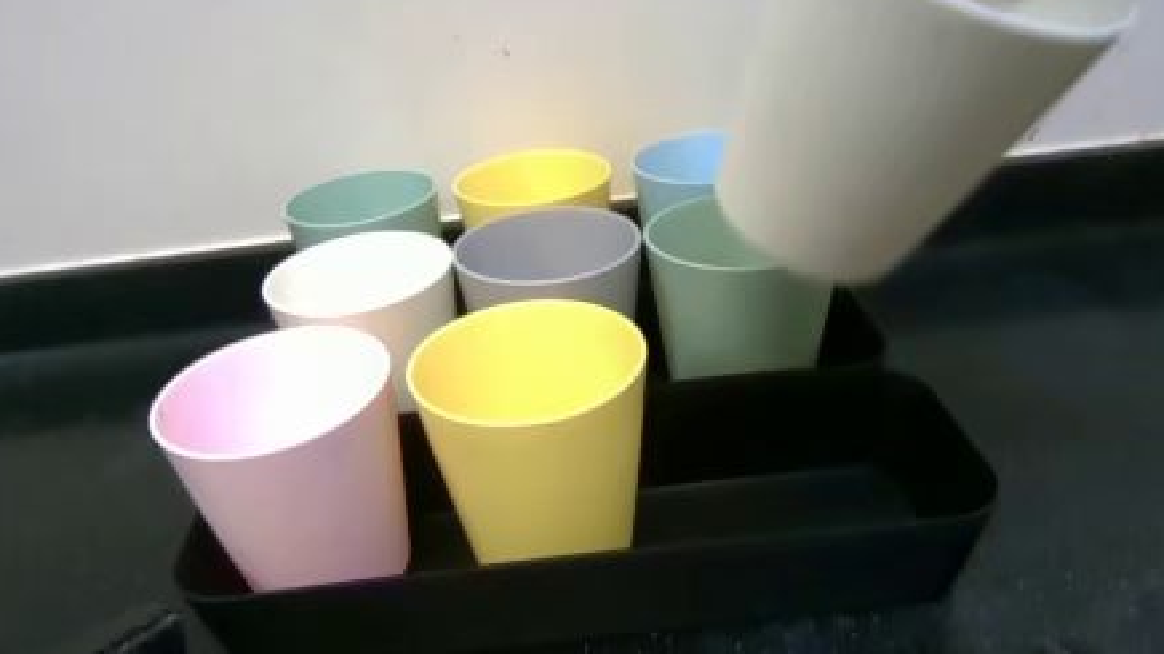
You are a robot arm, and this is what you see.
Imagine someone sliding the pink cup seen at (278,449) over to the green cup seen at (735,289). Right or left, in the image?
Right.

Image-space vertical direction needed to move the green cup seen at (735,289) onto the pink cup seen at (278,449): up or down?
Down.

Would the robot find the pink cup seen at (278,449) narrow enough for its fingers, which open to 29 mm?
No.

